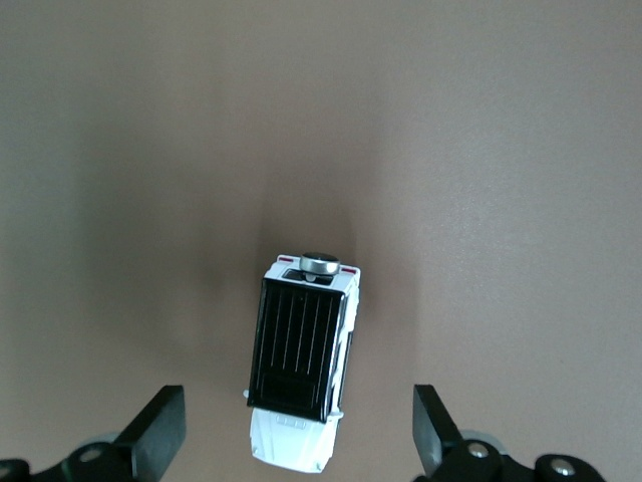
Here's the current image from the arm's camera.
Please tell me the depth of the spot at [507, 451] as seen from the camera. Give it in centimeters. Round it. 23 cm
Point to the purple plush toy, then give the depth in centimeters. I don't see any purple plush toy in this image.
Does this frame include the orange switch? No
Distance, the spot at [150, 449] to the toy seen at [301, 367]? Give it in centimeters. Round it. 9 cm
